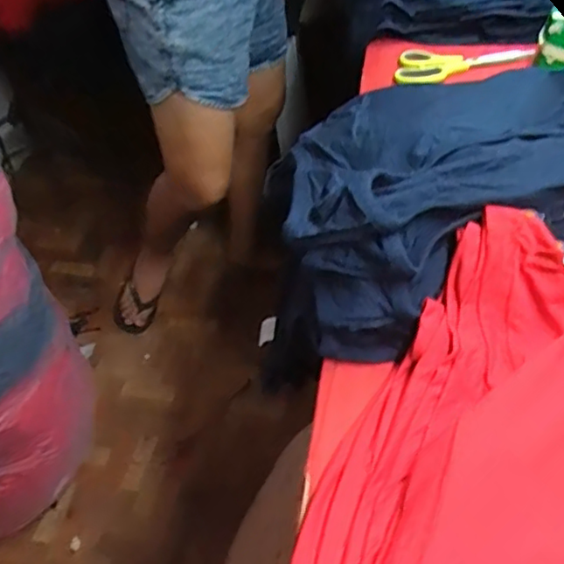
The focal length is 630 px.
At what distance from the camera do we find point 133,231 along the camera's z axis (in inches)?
78.32

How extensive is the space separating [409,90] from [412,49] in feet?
0.496

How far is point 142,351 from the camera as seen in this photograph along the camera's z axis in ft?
5.441

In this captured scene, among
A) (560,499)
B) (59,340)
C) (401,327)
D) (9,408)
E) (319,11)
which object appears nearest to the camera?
(560,499)

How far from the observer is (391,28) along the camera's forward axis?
34.48 inches

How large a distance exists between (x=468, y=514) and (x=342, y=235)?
0.214 meters

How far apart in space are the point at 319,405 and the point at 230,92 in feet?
2.644

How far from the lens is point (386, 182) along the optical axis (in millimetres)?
524

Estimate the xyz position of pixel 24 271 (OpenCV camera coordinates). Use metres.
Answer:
(-0.433, -0.018, 1.057)

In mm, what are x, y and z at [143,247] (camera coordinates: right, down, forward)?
(-369, -94, 1677)

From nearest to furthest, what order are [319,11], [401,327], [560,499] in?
[560,499]
[401,327]
[319,11]

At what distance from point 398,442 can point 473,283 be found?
0.456 ft

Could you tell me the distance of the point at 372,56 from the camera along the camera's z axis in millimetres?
874

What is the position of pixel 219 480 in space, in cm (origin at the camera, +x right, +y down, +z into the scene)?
(-13.8, 44.1, 140.0)

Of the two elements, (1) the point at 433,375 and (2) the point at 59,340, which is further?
(2) the point at 59,340

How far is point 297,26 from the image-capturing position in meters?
1.629

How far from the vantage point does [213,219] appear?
2.074 m

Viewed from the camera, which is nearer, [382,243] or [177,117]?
[382,243]

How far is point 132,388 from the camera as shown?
1.571 meters

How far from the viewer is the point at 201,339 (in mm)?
1635

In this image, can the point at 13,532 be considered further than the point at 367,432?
Yes

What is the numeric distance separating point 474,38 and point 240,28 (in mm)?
432

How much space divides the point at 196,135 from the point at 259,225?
43.9cm
